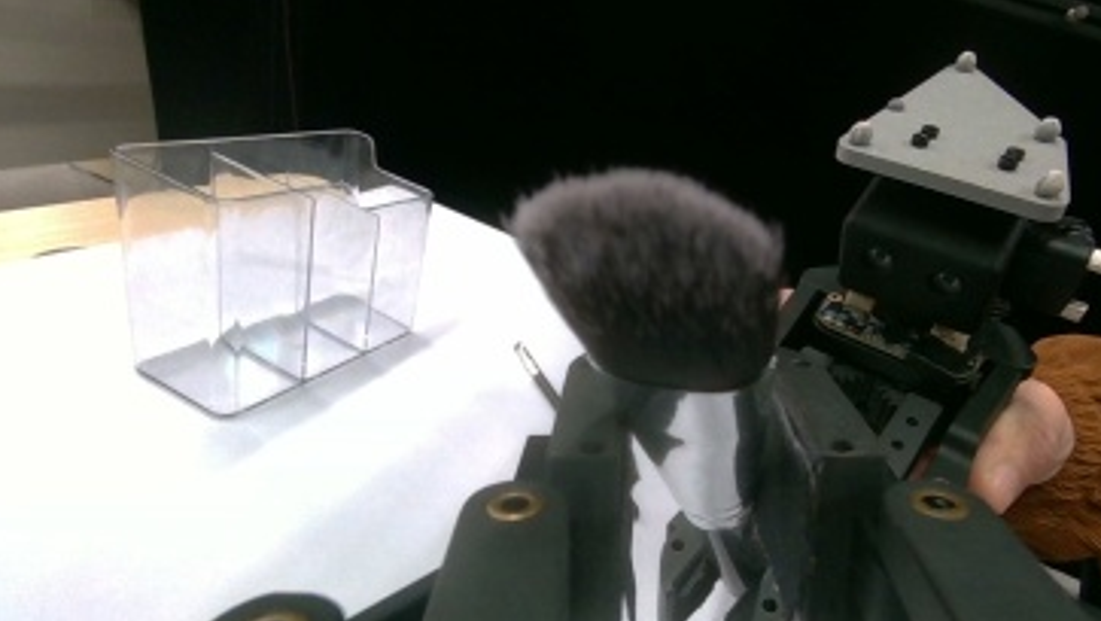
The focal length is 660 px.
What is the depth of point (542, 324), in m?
0.441
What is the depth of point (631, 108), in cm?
89.6
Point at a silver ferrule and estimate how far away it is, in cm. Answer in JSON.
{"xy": [701, 430], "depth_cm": 7.9}
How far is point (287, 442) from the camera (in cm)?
28.4
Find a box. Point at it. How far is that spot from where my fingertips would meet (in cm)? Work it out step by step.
Where the fingertips would meet: at (683, 403), depth ≈ 11.4 cm
Box: at (269, 226), depth ≈ 25.9 cm
Ahead = object depth - fingertip depth = 25.9 - 11.4 = 14.5 cm
Right of the fingertips ≈ -15.1 cm
Down from the fingertips ≈ -6.0 cm
Straight-line distance = √(ahead² + right² + down²) = √(14.5² + (-15.1)² + (-6.0)²) = 21.8 cm
